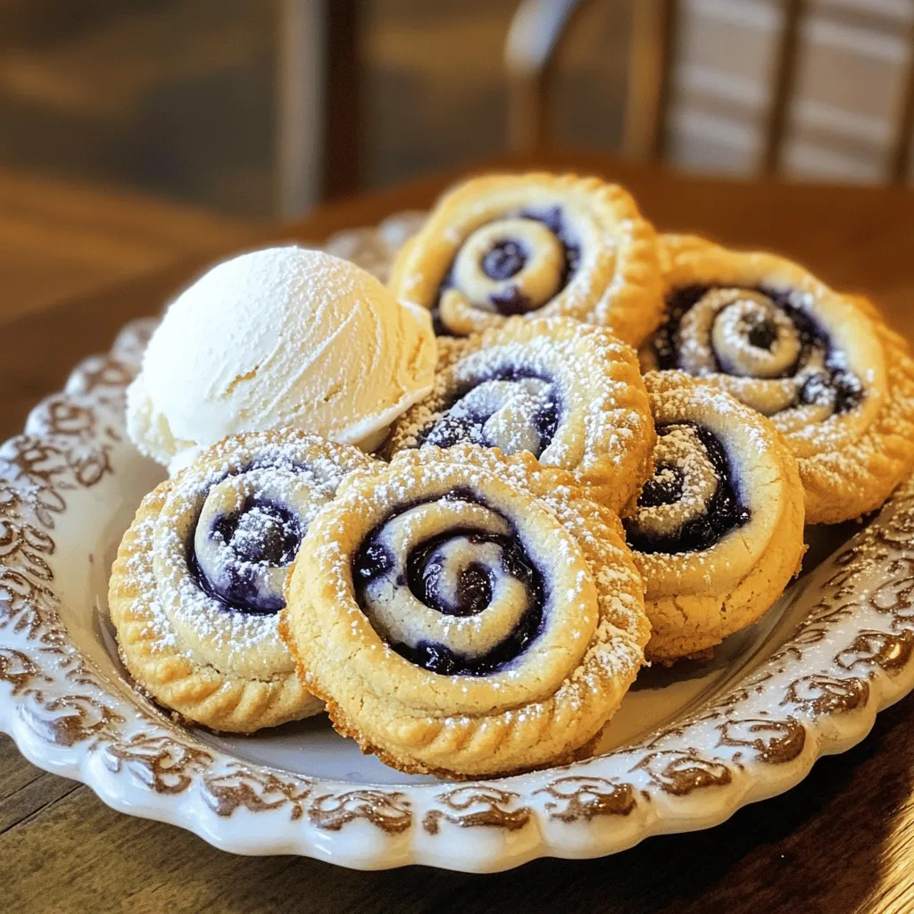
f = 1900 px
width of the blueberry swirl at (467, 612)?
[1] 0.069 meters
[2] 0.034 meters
1
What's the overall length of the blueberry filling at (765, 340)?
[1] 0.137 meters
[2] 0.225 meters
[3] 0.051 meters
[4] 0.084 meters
3
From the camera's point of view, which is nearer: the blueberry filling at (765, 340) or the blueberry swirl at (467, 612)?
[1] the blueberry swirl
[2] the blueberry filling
1
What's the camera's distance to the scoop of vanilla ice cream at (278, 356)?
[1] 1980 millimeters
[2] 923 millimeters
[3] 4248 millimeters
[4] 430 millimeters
4
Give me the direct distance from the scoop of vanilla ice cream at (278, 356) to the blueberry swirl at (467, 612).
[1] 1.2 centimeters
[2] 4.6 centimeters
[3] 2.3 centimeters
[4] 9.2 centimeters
4
